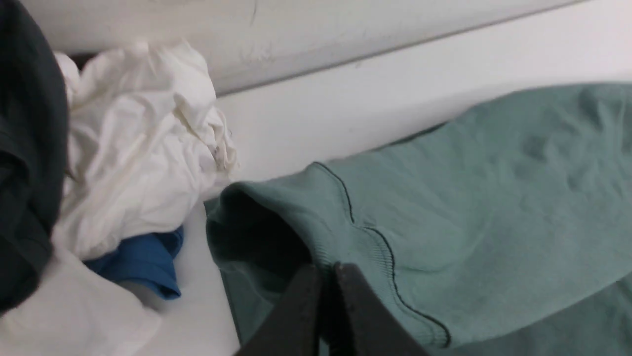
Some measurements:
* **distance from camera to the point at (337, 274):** 10.6 cm.
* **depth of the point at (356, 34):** 43.2 cm.
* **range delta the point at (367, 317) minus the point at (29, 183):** -18.8 cm.
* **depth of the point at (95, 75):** 32.3 cm.
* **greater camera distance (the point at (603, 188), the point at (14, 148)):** The point at (603, 188).
